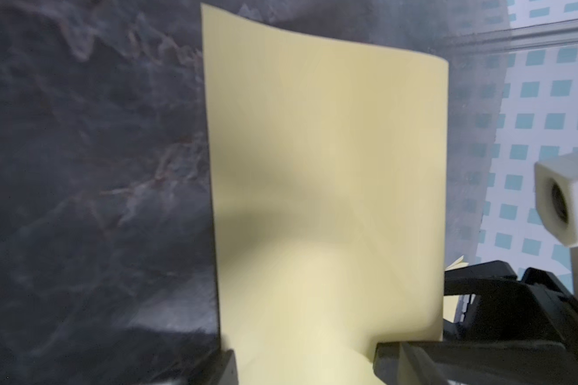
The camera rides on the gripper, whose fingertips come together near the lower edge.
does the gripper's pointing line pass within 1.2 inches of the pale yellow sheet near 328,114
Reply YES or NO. NO
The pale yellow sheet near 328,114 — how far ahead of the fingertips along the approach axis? 1.9 inches
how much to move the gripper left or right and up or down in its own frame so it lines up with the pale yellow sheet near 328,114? 0.3 inches to the right, 2.6 inches up
